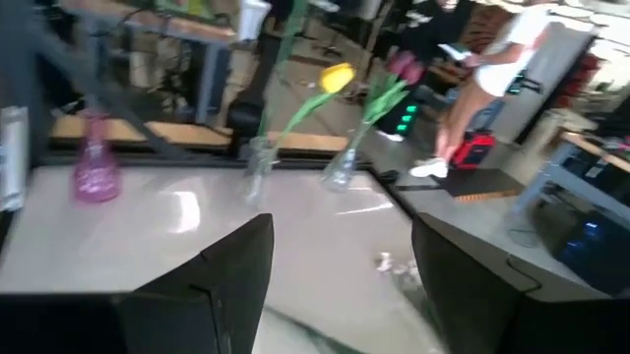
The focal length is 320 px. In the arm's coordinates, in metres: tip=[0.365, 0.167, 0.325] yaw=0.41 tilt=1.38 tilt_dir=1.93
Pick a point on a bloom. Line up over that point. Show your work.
Bloom: at (338, 75)
Spot straight below the gripper: below the picture
Gap right in the picture ≈ 0.032 m
Gap up in the picture ≈ 0.368 m
Picture right, in the arm's axes = (cos(yaw), sin(yaw)) = (cos(0.41), sin(0.41)) = (0.917, 0.399)
Picture up, in the arm's axes = (-sin(yaw), cos(yaw)) = (-0.399, 0.917)
Move = gap right × picture right + gap up × picture up = 0.032 × (0.917, 0.399) + 0.368 × (-0.399, 0.917) = (-0.117, 0.350) m
Target = tip + move = (0.365, 0.167) + (-0.117, 0.350) = (0.248, 0.517) m
Distance to move = √((-0.117)² + 0.350²) = 0.369 m
Lined up to begin with (within 0.02 m)? 0.369 ≥ 0.02, so no
